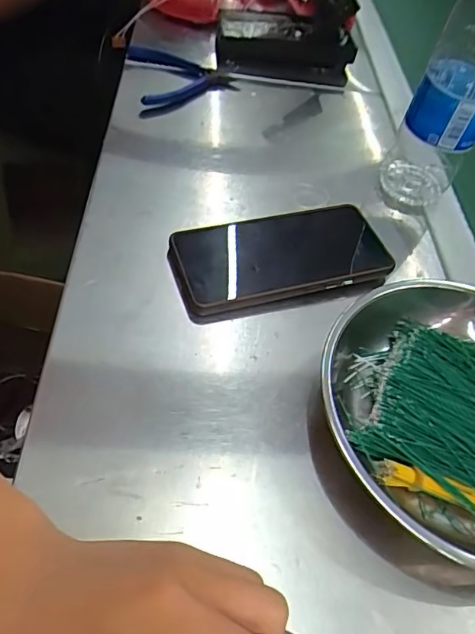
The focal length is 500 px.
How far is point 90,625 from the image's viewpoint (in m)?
0.17

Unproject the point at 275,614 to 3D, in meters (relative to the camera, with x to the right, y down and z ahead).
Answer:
(0.015, 0.121, 0.205)

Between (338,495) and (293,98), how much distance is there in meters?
0.49

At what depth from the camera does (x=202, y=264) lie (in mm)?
372

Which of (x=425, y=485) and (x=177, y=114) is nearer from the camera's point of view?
(x=425, y=485)

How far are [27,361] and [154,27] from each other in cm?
68.4

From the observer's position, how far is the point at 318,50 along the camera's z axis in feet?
1.90

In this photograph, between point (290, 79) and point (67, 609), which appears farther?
point (290, 79)

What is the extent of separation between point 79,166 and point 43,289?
0.822ft

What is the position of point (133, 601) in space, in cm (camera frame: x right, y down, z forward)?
(-3.7, 10.1, 17.9)

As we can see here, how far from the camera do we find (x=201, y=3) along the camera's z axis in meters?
0.61

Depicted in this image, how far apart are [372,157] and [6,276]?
24.70 inches

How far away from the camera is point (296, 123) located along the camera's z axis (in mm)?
689

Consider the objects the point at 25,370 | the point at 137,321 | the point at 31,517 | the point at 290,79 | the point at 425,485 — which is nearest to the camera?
the point at 31,517

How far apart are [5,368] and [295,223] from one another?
83.4 centimetres

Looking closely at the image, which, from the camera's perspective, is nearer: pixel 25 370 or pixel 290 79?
pixel 290 79

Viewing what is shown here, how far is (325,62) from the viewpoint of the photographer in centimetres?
59.3

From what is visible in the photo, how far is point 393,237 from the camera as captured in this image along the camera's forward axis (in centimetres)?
51.8

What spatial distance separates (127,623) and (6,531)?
0.247ft

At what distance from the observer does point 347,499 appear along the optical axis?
0.33 meters

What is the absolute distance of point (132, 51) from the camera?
1.864ft

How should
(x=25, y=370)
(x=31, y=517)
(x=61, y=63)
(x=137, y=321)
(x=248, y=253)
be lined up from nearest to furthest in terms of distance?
(x=31, y=517), (x=137, y=321), (x=248, y=253), (x=61, y=63), (x=25, y=370)

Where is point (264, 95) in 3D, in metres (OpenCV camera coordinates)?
(0.032, -0.259, 0.589)
